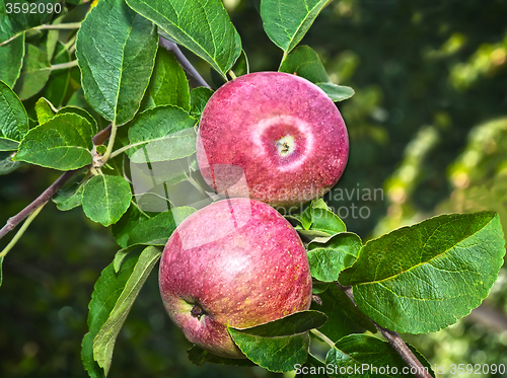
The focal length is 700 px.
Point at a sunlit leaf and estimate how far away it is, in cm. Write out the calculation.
Pixel: (105, 199)
Endpoints: (93, 221), (120, 176)
Size in pixels = sqrt((120 - 93)^2 + (221 - 176)^2) = 52 px
Actual size: about 2.6 cm
Depth = focal length * actual size / size in pixels = 700 * 2.6 / 52 = 35.0 cm
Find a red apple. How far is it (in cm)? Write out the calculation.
Pixel: (232, 272)
Endpoints: (171, 318), (291, 227)
Size in pixels = sqrt((291 - 171)^2 + (318 - 227)^2) = 151 px
Actual size: about 7.2 cm
Depth = focal length * actual size / size in pixels = 700 * 7.2 / 151 = 33.4 cm
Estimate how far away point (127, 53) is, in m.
0.362
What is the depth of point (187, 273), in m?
0.336
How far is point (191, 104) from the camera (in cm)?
37.4
